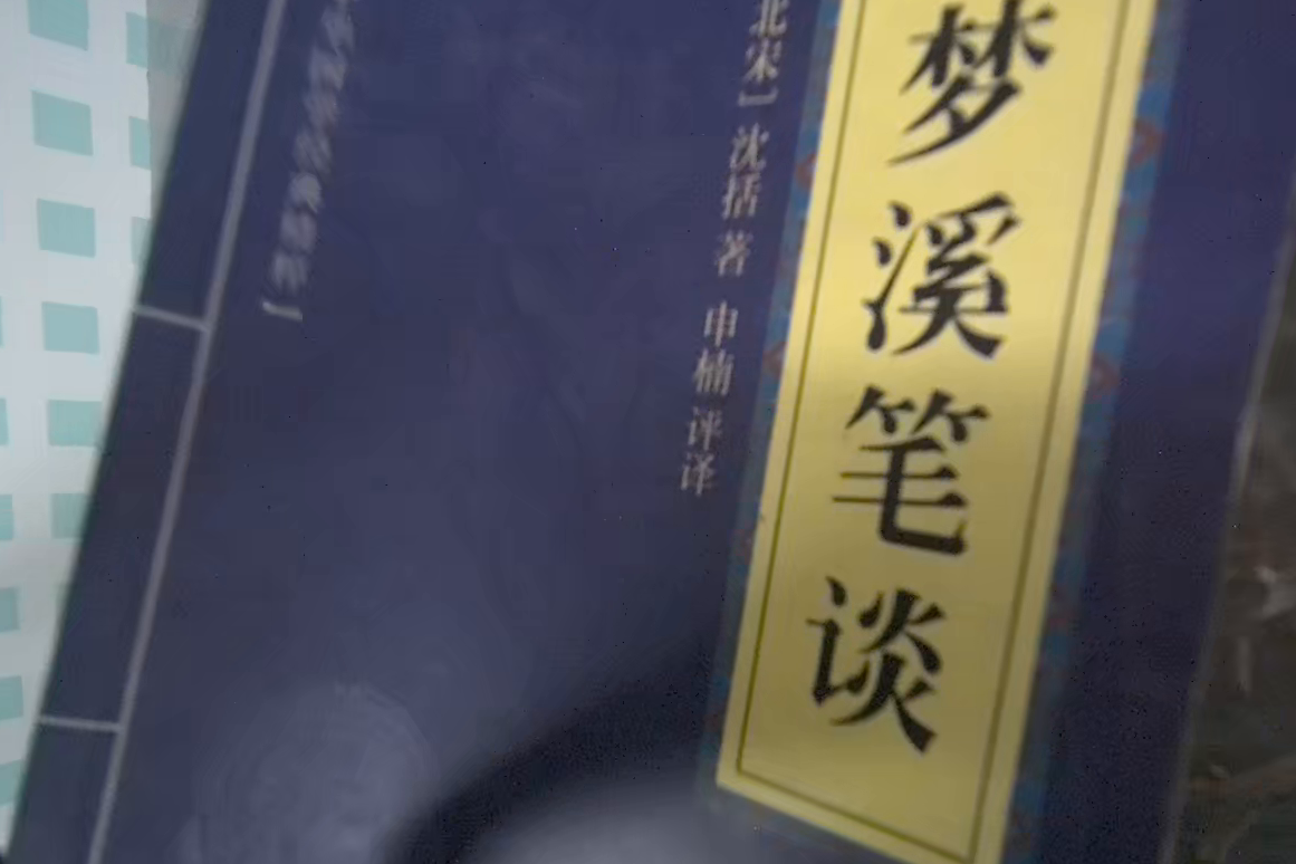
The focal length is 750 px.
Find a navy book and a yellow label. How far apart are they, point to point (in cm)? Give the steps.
Navy book: pixel (642, 600), depth ≈ 8.6 cm
Yellow label: pixel (992, 37), depth ≈ 7.2 cm
Difference across the image ≈ 6.2 cm
Depth difference = 8.6 - 7.2 = 1.4 cm
Straight-line distance = √(difference across the image² + depth difference²) = √(6.2² + 1.4²) = 6.4 cm
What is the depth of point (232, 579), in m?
0.105
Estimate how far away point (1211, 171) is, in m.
0.063
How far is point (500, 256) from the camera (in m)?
0.097
